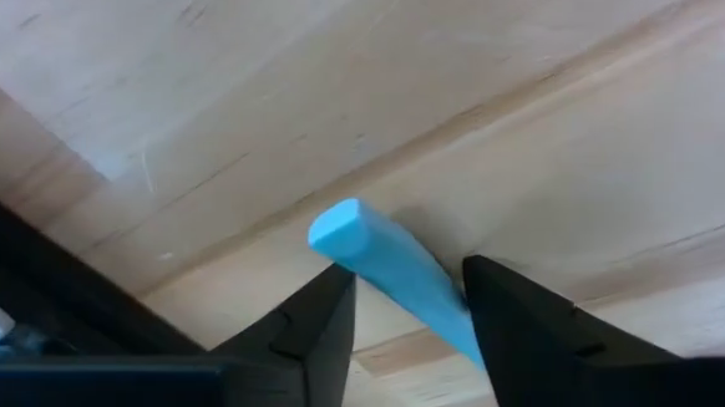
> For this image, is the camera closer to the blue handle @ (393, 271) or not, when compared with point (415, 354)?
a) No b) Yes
b) Yes
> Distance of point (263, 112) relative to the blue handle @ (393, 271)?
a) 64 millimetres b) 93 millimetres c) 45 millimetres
c) 45 millimetres
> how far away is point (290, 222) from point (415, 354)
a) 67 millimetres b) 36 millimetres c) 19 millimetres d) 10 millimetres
a) 67 millimetres
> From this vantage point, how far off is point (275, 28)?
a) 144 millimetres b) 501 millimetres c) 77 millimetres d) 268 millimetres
c) 77 millimetres
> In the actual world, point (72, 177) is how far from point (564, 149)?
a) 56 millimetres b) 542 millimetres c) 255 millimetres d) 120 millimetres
d) 120 millimetres
